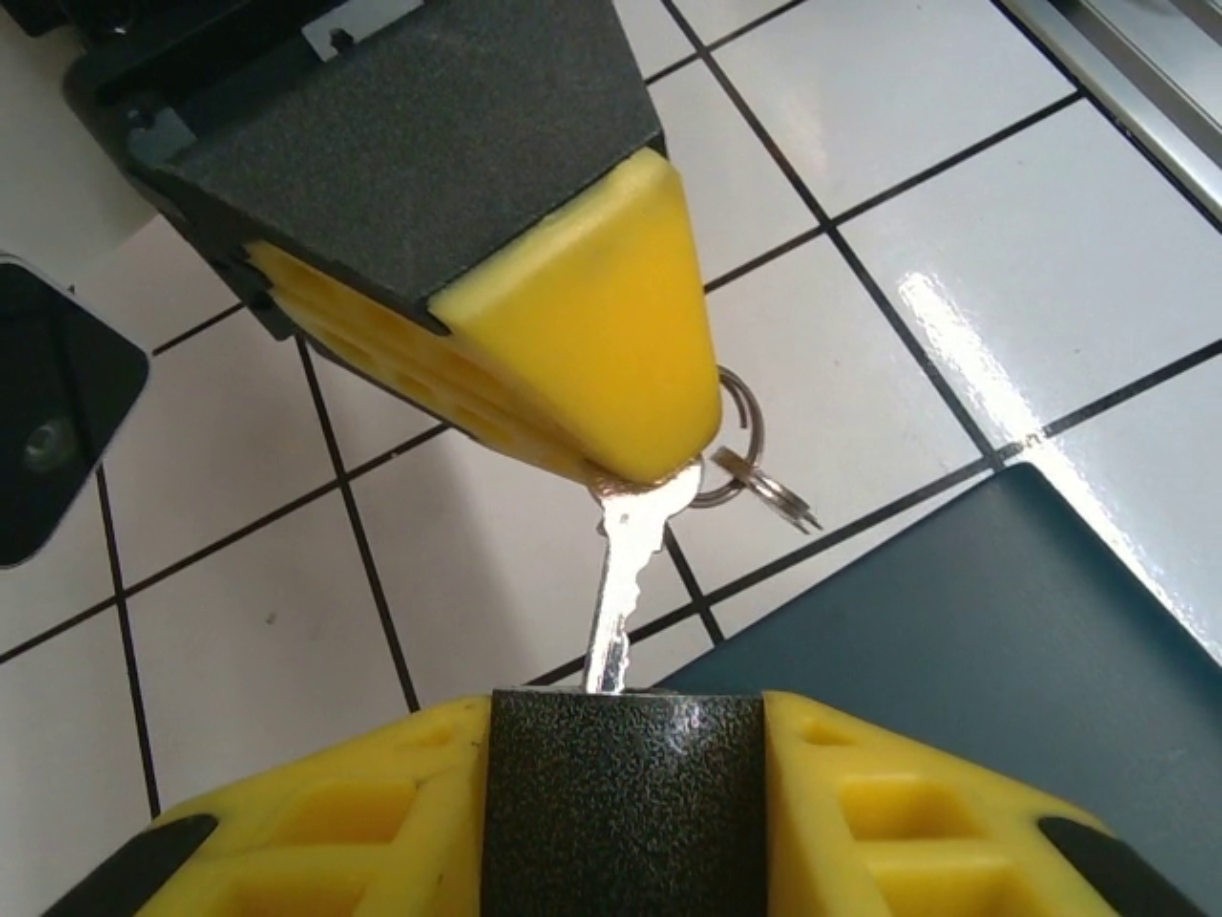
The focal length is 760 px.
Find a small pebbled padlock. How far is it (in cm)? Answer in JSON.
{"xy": [619, 784], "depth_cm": 8.2}
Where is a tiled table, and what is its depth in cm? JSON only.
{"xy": [955, 230], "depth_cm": 25.7}
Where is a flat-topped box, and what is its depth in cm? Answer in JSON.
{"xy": [993, 652], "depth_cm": 20.4}
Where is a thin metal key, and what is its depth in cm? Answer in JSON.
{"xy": [617, 574], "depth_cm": 10.0}
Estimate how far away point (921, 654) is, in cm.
20.8
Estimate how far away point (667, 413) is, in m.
0.098
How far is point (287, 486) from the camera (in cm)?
28.7
